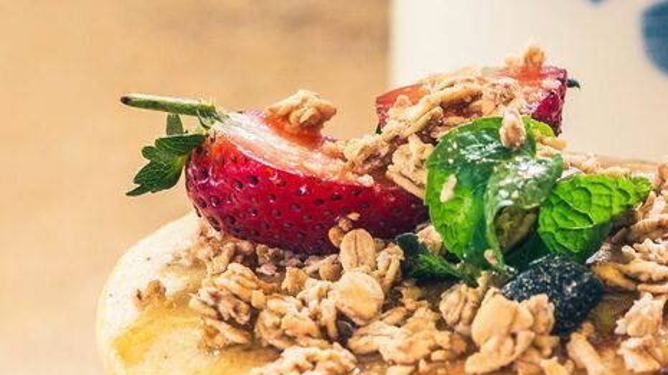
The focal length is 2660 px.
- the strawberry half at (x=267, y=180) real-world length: 0.05 m
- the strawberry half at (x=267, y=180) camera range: 0.37 m
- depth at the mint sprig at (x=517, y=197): 0.36 m
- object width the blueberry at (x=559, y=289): 0.01 m
